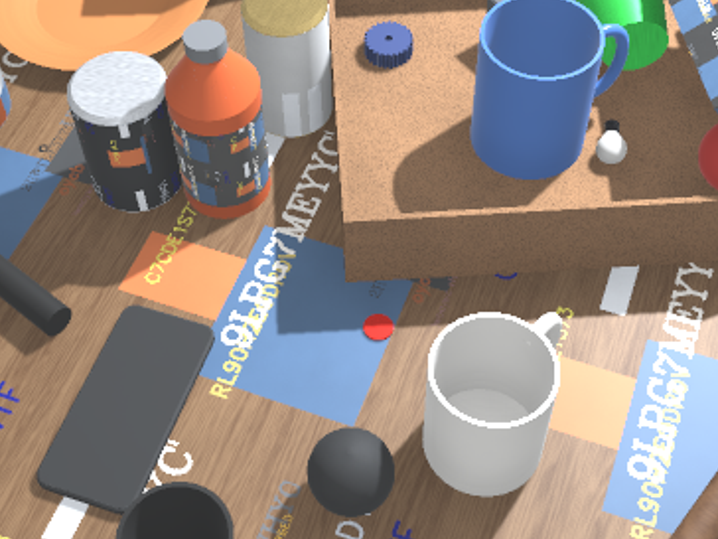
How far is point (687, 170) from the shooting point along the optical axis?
37.28 inches

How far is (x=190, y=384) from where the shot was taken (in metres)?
0.837

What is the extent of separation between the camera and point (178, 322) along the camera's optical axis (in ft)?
2.838

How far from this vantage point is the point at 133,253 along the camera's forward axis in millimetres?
911

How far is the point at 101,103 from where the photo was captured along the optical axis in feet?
2.792

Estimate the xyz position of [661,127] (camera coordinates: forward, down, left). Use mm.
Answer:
(973, -115, -245)

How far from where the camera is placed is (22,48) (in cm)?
101.4

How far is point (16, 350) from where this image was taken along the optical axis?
863 millimetres

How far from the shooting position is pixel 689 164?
95.0 centimetres

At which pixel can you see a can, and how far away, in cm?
[290, 52], 89.1 cm

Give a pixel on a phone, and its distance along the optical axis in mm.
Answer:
(127, 409), 825 mm
